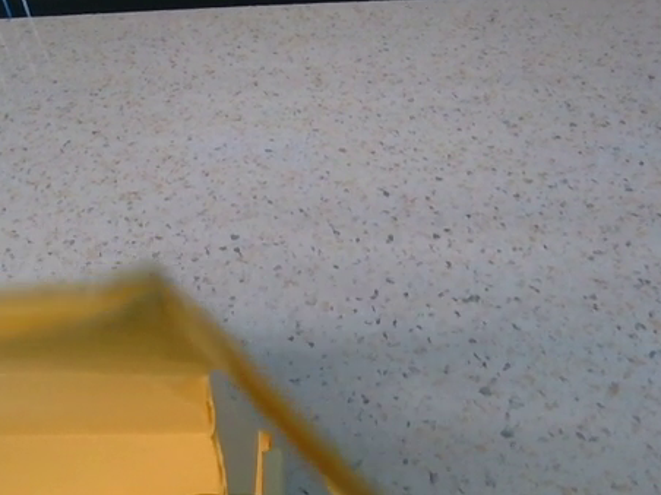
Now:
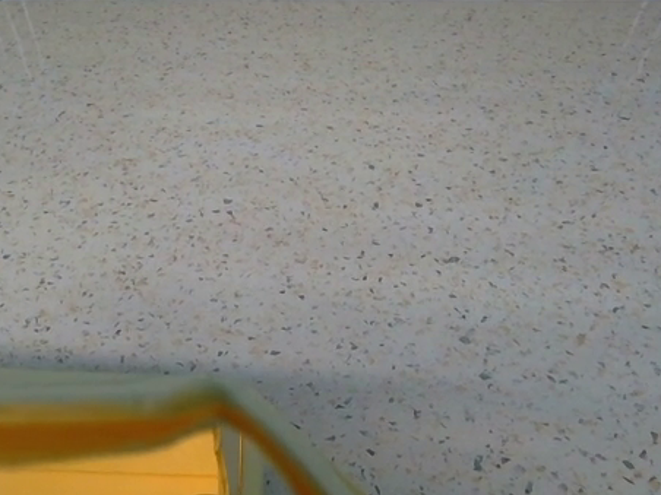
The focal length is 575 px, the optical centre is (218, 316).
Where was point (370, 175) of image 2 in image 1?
[385, 204]
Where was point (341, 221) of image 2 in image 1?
[353, 256]
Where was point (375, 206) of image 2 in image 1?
[389, 239]
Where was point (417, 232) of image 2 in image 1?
[434, 268]
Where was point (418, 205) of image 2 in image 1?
[436, 236]
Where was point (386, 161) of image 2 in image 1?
[402, 186]
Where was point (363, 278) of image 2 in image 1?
[376, 321]
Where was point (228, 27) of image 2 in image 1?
[237, 40]
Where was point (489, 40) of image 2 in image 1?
[513, 43]
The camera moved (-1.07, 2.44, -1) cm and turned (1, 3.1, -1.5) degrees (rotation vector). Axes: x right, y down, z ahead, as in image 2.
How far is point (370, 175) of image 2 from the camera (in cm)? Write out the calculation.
Same point in image 1: (385, 204)
Lens distortion: small
Without the rotation = (385, 204) rotated by (-1, -3.1, 1.5) degrees = (354, 220)
Shift in y = 220 - 175 = 45 px
Pixels from centre = 220 - 316 = -96 px
Depth = (focal length · move down - pixels from centre · move ahead) / shift = (575 · 2.44 - (-96) · (-1)) / 45 = (1403 - 96) / 45 = 1307 / 45 = 29.0 cm
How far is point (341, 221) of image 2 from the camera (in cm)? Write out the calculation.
Same point in image 1: (353, 256)
Lens distortion: small
Without the rotation = (353, 256) rotated by (-1, -3.1, 1.5) degrees = (322, 270)
Shift in y = 270 - 221 = 49 px
Pixels from centre = 270 - 316 = -46 px
Depth = (focal length · move down - pixels from centre · move ahead) / shift = (575 · 2.44 - (-46) · (-1)) / 49 = (1403 - 46) / 49 = 1357 / 49 = 27.7 cm
